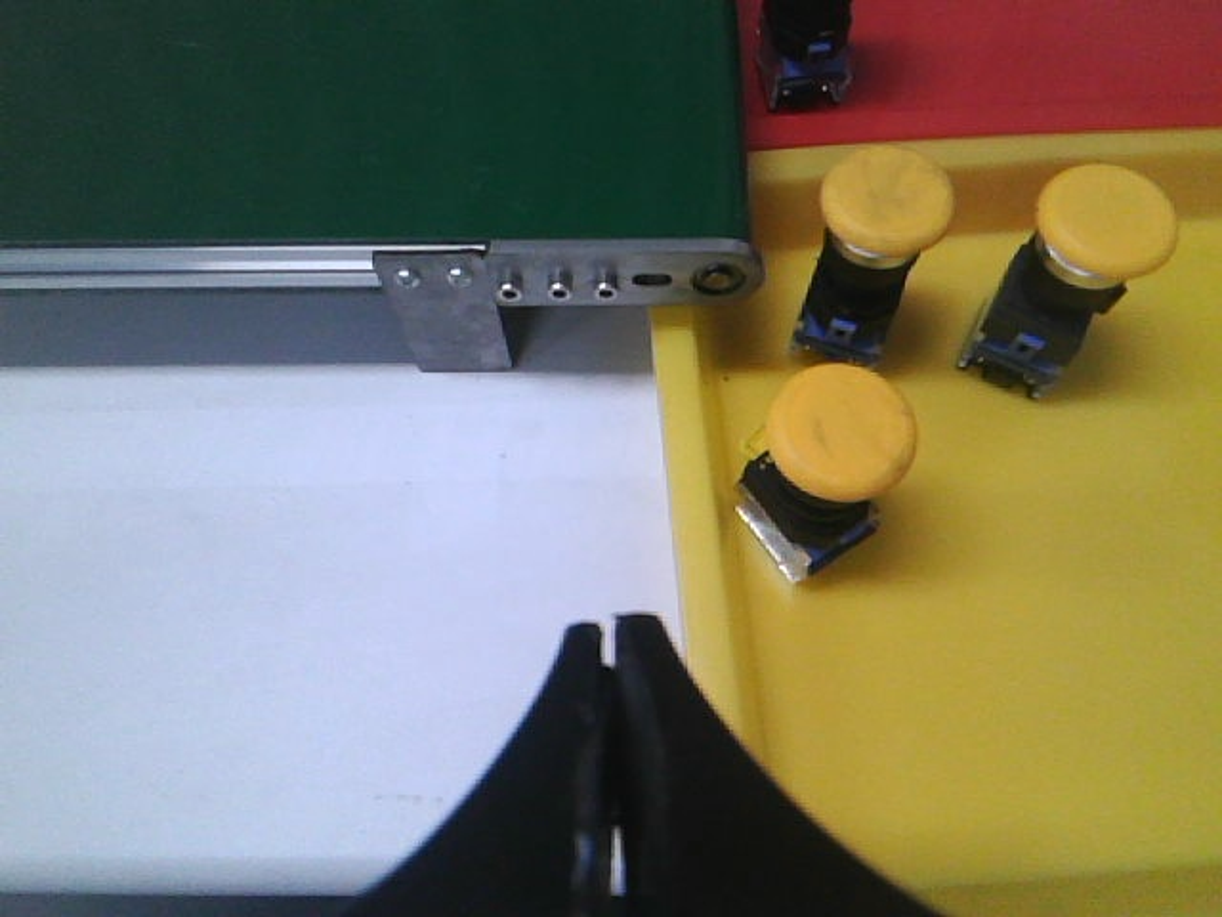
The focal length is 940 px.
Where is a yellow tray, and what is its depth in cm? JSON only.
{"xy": [986, 696], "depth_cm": 28.2}
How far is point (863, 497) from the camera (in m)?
0.233
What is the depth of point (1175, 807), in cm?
26.7
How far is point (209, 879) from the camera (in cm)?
26.7
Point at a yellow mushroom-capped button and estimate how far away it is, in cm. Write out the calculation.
Position in the image: (842, 428)
Opposite edges: (774, 399), (907, 466)
Span in the image = sqrt((907 - 774)^2 + (466 - 399)^2) = 149 px
Real span: about 3.7 cm
Depth = focal length * real span / span in the image = 940 * 3.7 / 149 = 23.3 cm
